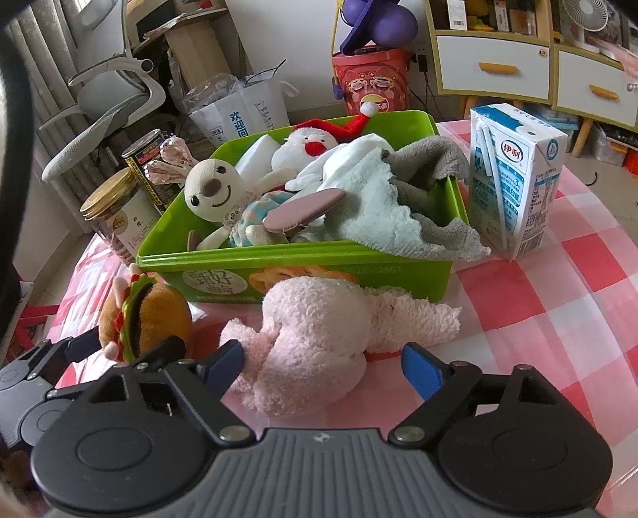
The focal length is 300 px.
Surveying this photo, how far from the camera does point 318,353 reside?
0.139 m

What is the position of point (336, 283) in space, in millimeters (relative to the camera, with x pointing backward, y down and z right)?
(-158, 3, 8)

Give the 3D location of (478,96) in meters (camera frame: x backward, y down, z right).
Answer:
(-0.701, -0.561, 0.487)

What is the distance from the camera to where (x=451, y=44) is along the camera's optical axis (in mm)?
596

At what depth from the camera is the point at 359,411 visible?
159mm

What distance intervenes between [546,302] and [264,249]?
0.649 feet

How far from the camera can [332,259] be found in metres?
0.161

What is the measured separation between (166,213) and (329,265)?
0.583ft

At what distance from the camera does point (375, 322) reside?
16.9 cm

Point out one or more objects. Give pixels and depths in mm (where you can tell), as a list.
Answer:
- Santa plush (311,148): 253 mm
- fluffy pink plush toy (319,343): 139 mm
- cream rabbit doll (213,191): 219 mm
- green plastic biscuit box (303,275)
- blue-and-white milk carton (514,179): 159 mm

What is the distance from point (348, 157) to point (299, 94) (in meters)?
1.161

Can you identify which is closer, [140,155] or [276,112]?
[140,155]

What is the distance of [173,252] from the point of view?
251 millimetres

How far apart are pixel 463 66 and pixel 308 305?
2.984ft

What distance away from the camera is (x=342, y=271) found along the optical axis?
0.172 metres

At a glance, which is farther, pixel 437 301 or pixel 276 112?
pixel 276 112

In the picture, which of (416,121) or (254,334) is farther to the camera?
(416,121)

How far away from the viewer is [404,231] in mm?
131
